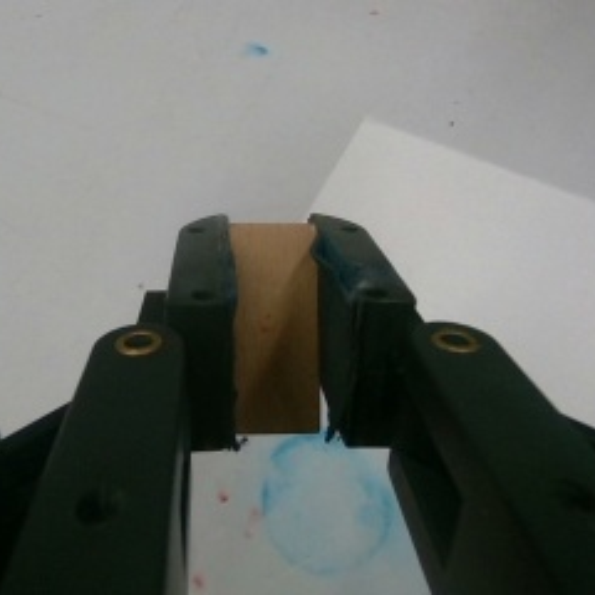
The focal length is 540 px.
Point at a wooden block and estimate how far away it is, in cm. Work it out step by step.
Pixel: (273, 323)
Opposite edges: (273, 223), (277, 431)
Size in the image = sqrt((277 - 273)^2 + (431 - 223)^2) = 208 px
Actual size: about 4.0 cm
Distance from the camera = focal length * actual size / size in the image = 540 * 4.0 / 208 = 10.4 cm
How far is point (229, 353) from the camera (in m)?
0.083
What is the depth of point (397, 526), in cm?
18.5
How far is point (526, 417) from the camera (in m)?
0.063
